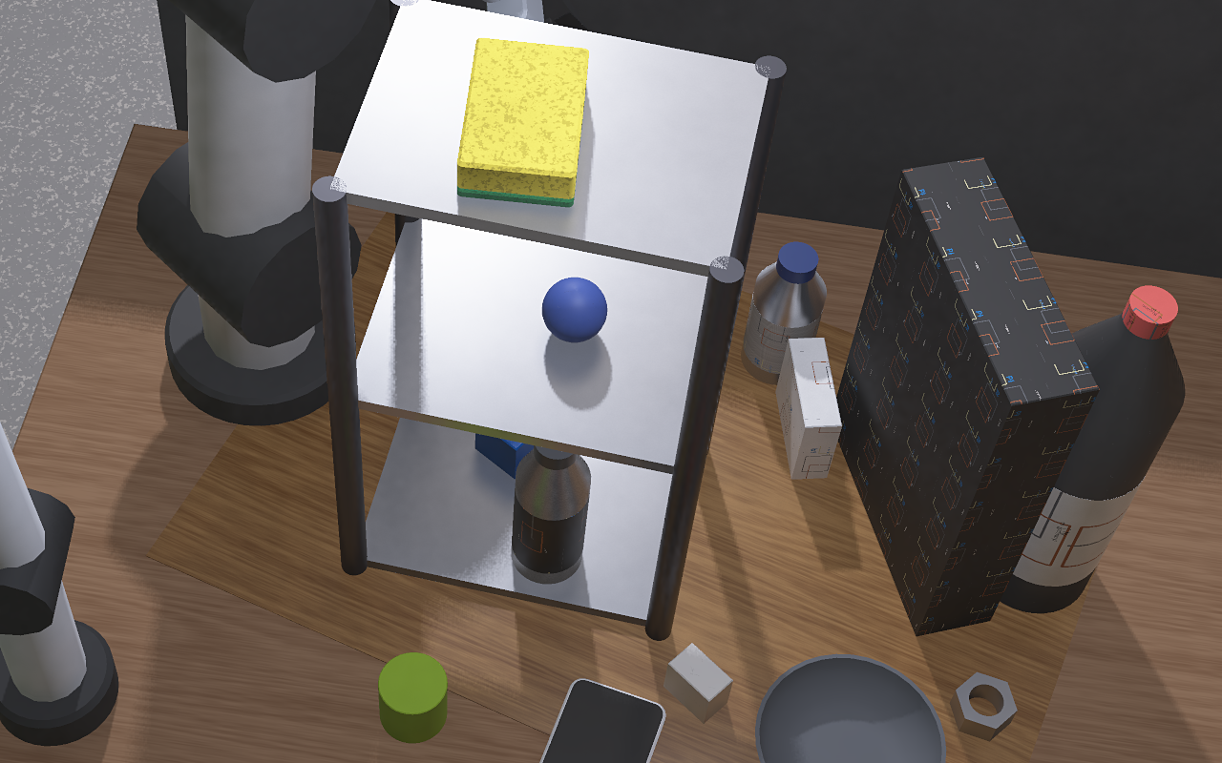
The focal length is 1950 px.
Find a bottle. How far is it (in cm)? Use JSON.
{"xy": [782, 310], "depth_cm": 146.1}
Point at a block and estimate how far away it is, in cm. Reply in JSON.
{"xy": [698, 683], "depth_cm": 133.4}
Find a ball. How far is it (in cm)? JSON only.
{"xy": [574, 309], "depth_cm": 124.7}
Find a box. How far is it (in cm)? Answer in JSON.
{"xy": [958, 395], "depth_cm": 125.2}
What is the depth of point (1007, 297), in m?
1.22
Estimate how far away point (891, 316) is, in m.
1.34
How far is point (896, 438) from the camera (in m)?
1.38
